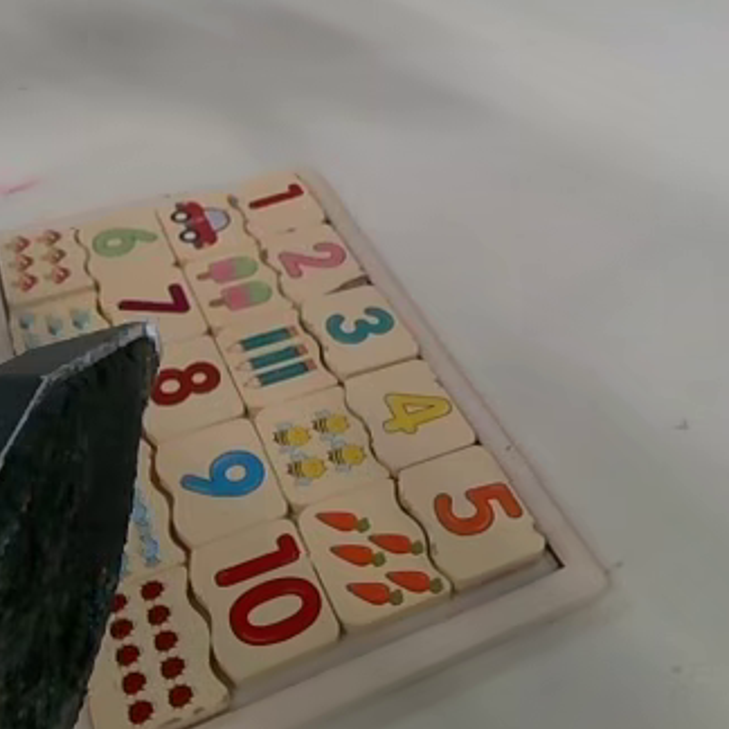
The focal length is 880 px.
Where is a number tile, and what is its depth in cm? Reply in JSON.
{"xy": [478, 525], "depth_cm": 22.4}
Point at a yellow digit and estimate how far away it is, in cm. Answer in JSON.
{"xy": [412, 412], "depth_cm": 25.2}
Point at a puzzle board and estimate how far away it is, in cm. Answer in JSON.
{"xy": [343, 527], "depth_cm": 22.2}
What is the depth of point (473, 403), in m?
0.256
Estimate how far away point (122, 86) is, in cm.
39.7
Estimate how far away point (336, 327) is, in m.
0.277
